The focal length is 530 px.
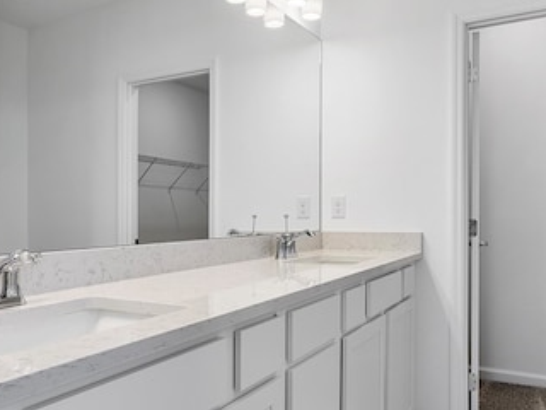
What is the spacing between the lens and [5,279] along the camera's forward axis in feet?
3.69

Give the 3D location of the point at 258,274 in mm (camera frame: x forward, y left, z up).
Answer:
(1687, 45, -222)

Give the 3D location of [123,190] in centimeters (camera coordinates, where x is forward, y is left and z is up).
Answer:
(160, 45, 4)

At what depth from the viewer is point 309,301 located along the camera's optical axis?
135 cm

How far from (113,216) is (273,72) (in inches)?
46.7

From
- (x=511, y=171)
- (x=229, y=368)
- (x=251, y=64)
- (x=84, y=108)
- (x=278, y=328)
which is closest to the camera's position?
(x=229, y=368)

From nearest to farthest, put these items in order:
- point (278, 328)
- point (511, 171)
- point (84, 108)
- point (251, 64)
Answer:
1. point (278, 328)
2. point (84, 108)
3. point (251, 64)
4. point (511, 171)

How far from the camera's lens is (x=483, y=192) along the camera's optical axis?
324 centimetres

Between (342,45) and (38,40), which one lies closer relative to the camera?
(38,40)

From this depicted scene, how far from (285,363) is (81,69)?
960mm

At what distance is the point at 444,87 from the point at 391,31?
40 centimetres

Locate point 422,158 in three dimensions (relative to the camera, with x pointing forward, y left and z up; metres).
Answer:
(2.48, -0.70, 0.22)

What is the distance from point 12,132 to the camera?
1.29 metres

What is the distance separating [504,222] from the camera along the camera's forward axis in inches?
125

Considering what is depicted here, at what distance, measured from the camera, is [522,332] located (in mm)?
3060

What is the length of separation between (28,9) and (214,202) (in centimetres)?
95

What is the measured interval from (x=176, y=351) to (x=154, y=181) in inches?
37.5

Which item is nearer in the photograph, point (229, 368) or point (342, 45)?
point (229, 368)

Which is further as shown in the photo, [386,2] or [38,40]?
[386,2]

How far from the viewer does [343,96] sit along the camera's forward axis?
2.69m

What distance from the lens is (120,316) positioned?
120cm

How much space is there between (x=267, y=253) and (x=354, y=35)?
1.20 metres

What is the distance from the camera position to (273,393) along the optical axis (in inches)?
46.2
